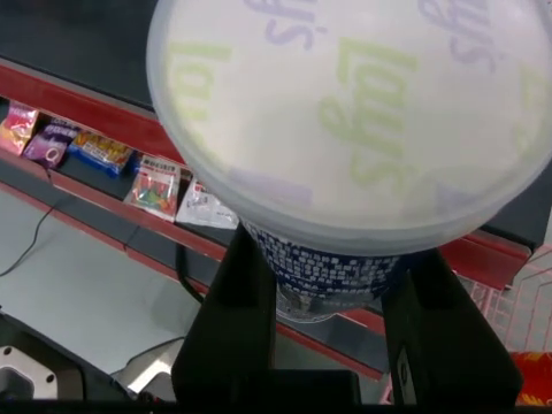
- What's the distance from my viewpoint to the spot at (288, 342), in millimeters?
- The depth is 1154 millimeters.
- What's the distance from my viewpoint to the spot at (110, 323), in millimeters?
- The depth is 1236 millimeters.
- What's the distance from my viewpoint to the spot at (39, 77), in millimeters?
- The depth is 392 millimeters.
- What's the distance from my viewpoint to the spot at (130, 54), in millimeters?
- The depth is 384 millimeters.
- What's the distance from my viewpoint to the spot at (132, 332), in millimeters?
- The depth is 1212 millimeters.
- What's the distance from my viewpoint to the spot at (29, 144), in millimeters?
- The depth is 918 millimeters.
